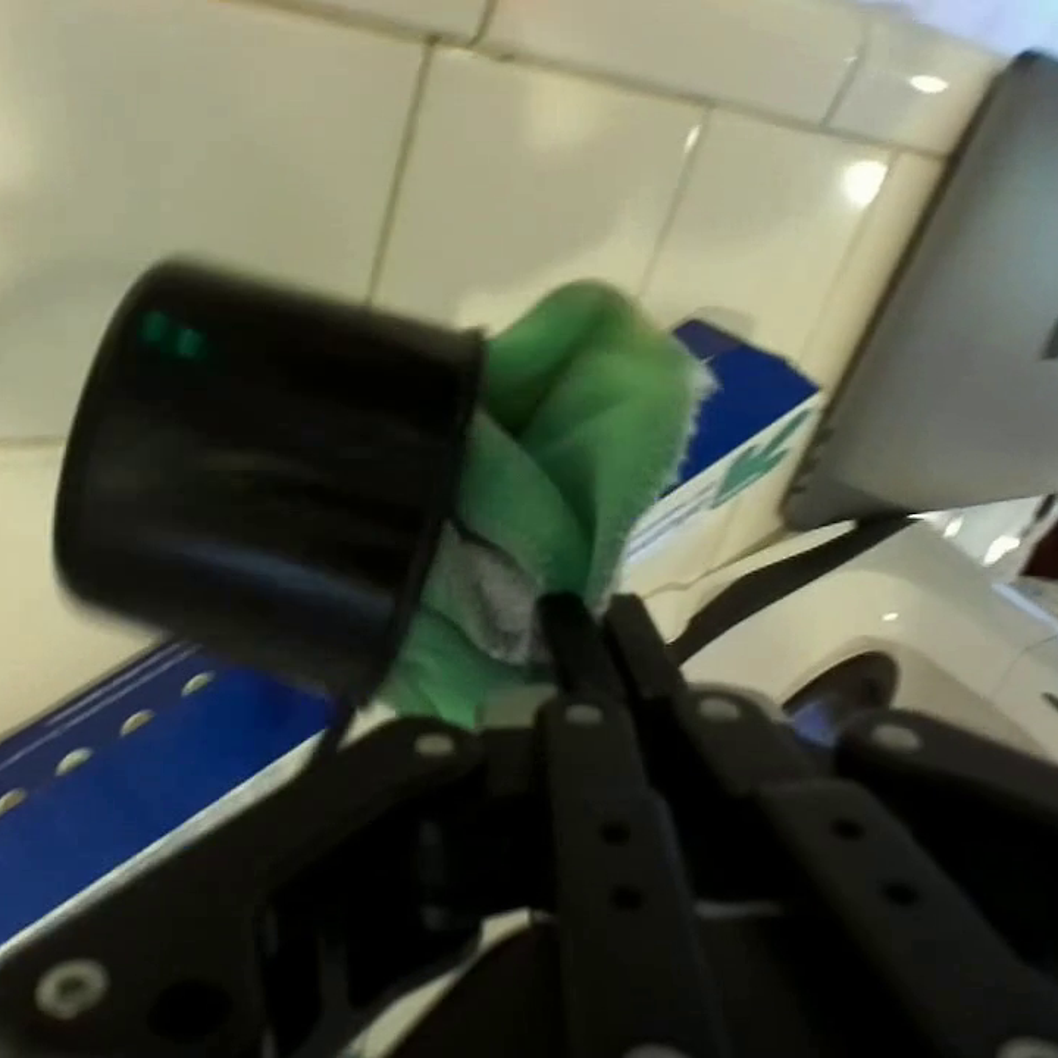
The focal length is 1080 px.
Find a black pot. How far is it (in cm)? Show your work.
Location: (268, 438)
Edges: (77, 417), (442, 524)
Size in the image = √((442 - 77)² + (524 - 417)²) = 380 px
Physical size ≈ 6.1 cm
Distance = focal length × physical size / size in the image = 1080 × 6.1 / 380 = 17.3 cm
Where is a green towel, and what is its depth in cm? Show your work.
Location: (594, 384)
Edges: (462, 482), (624, 547)
Size in the image = √((624 - 462)² + (547 - 482)²) = 175 px
Physical size ≈ 2.7 cm
Distance = focal length × physical size / size in the image = 1080 × 2.7 / 175 = 16.7 cm
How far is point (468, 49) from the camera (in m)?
0.284
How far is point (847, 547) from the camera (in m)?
0.537
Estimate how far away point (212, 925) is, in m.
0.092
